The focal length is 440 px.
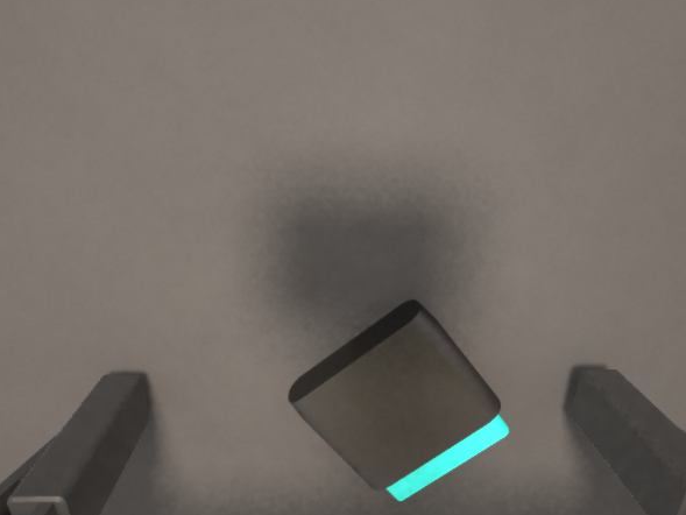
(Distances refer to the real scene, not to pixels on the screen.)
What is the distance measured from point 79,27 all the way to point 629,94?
10.6 cm

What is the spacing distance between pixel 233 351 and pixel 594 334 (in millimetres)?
86

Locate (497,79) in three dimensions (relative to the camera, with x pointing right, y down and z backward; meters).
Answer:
(0.030, -0.035, -0.086)

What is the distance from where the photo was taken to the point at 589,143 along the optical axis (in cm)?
9.2

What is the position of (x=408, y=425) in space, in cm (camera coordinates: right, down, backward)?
(1.5, 3.8, -9.9)

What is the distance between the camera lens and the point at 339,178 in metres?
0.090

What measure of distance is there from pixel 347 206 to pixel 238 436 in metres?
0.064

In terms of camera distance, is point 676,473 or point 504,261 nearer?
point 676,473

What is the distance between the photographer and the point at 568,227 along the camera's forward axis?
9.7 centimetres

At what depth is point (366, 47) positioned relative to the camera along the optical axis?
83 millimetres

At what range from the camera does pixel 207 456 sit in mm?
110

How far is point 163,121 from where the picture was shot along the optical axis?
0.084 metres

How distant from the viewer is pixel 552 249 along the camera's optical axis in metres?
0.098

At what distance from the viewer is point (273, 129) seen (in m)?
0.086

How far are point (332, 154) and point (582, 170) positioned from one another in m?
0.053

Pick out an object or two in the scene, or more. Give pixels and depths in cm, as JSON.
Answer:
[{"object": "plug", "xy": [400, 402], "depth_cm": 9.7}]
